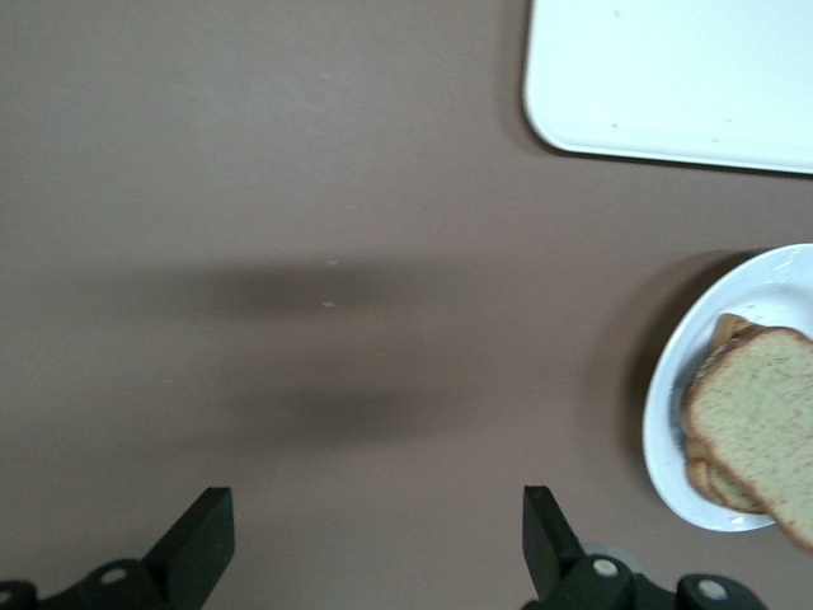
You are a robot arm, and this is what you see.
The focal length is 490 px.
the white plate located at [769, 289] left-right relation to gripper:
Right
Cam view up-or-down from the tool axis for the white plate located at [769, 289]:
Up
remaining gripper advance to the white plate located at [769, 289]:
20 centimeters
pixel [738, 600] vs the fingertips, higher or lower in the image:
Lower
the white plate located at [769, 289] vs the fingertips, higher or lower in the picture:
Higher
